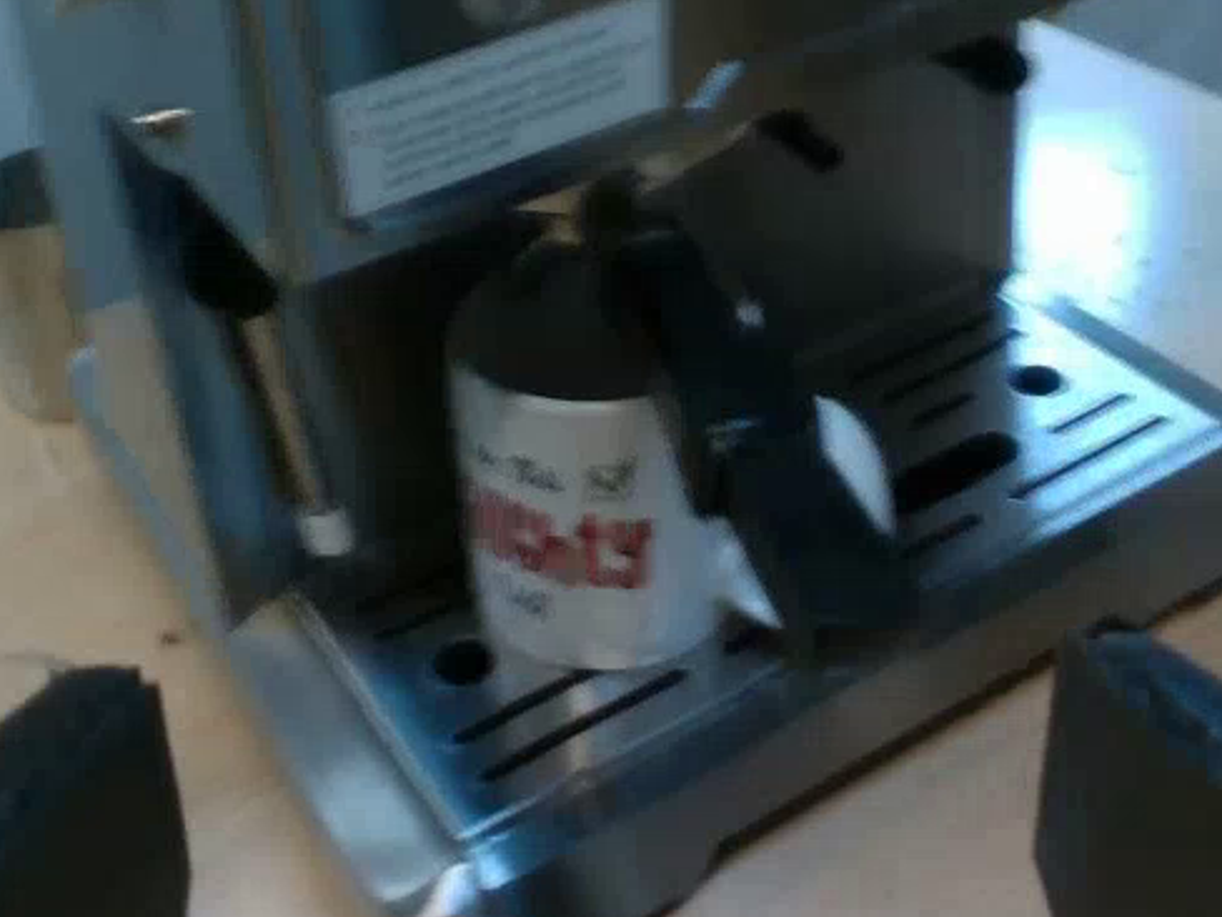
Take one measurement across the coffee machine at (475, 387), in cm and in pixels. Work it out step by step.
Actual size ~ 39.6 cm
Endpoints: (76, 387), (1210, 387)
Size in the image = 1210 - 76 = 1134 px
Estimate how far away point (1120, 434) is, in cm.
48.8
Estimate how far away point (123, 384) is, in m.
0.472
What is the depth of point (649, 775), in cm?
39.6
